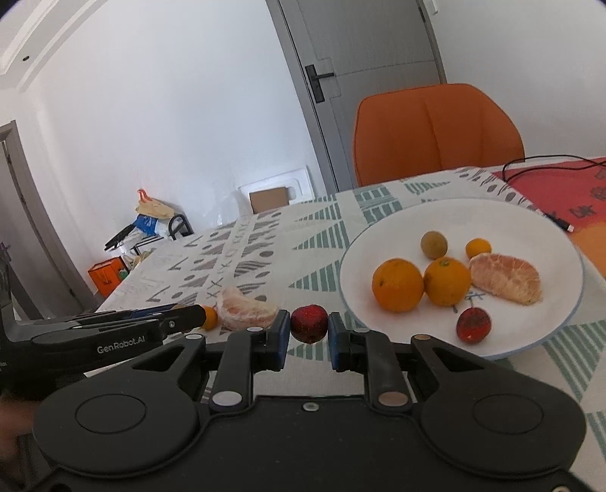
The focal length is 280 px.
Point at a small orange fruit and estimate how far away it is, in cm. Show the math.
Pixel: (396, 281)
Endpoints: (397, 258), (397, 312)
Apparent size = 312 − 258 = 54 px
Real size ≈ 4.0 cm
Distance from the camera = focal length × real size ÷ apparent size = 280 × 4.0 ÷ 54 = 20.7 cm
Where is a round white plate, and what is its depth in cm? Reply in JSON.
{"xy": [516, 231], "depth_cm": 21.7}
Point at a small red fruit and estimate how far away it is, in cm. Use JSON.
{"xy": [474, 323], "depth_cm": 15.8}
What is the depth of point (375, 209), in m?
0.39
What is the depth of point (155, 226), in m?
1.67
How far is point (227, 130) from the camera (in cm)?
157.0
